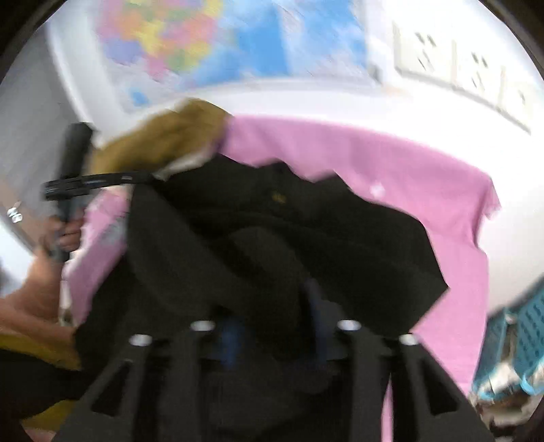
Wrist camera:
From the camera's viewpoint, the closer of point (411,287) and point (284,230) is point (411,287).
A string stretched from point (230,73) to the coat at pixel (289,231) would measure 34.4 cm.
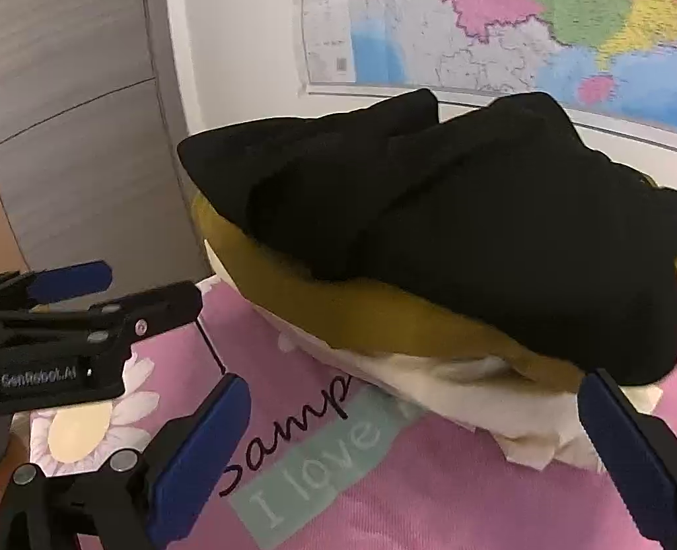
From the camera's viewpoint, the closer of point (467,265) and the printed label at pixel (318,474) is point (467,265).
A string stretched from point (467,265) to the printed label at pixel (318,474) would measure 16.3 cm.
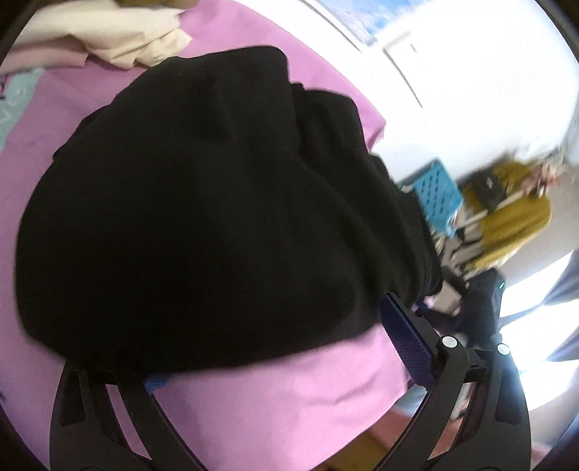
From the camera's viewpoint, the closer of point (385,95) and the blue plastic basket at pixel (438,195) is point (385,95).
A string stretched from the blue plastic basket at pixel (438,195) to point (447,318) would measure 64.0 cm.
